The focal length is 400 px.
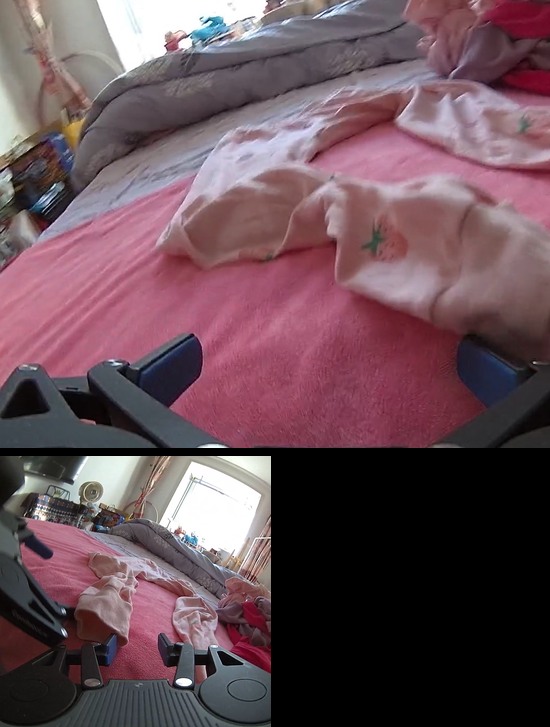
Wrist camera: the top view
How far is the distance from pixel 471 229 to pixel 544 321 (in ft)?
0.142

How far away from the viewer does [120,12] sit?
261.8 centimetres

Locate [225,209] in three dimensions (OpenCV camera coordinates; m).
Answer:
(-0.040, -0.012, 0.318)

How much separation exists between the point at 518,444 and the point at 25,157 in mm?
2306

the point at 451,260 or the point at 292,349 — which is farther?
the point at 292,349

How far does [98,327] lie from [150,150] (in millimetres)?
830

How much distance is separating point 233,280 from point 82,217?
54.4 cm

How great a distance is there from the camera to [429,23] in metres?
0.607

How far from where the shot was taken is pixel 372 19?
972 mm

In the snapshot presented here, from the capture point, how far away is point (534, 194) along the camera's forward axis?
0.215 meters

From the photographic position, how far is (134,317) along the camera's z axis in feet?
0.904

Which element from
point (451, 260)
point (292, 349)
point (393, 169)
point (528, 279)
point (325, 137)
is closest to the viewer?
point (528, 279)

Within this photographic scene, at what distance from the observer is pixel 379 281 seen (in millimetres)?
171

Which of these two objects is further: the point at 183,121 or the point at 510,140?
the point at 183,121

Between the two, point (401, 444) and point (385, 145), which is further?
point (385, 145)

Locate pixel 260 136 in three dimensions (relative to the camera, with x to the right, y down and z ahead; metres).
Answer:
(-0.026, -0.142, 0.636)

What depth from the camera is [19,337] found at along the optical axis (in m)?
0.316

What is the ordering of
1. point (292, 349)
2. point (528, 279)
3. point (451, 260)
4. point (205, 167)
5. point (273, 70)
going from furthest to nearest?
point (273, 70) → point (205, 167) → point (292, 349) → point (451, 260) → point (528, 279)

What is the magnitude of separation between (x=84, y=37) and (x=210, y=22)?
1.044 metres

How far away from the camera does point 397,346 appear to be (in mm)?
159

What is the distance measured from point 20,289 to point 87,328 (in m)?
0.259

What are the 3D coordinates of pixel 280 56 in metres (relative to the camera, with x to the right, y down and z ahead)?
(0.004, -0.455, 1.018)

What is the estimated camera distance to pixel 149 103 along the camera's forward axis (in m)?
1.079
